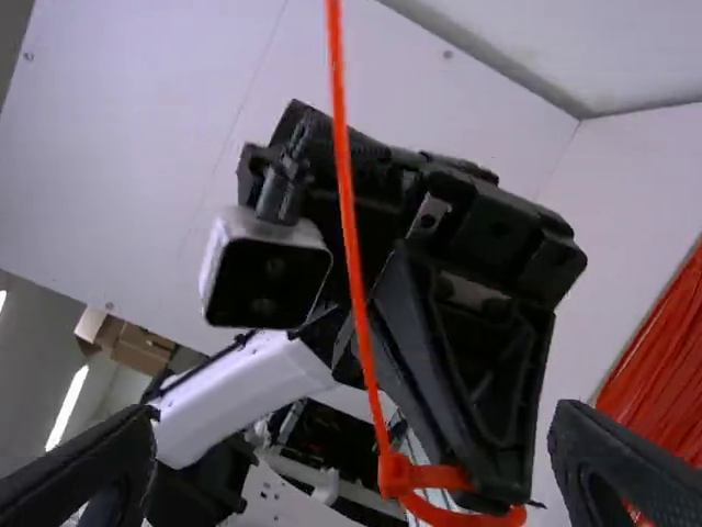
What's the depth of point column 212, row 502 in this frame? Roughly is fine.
37 cm.
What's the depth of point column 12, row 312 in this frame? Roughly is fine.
299 cm.
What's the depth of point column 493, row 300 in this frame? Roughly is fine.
16 cm.
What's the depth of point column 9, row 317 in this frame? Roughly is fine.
299 cm.
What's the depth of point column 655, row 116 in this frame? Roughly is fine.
66 cm.
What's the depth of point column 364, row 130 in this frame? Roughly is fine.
82 cm.
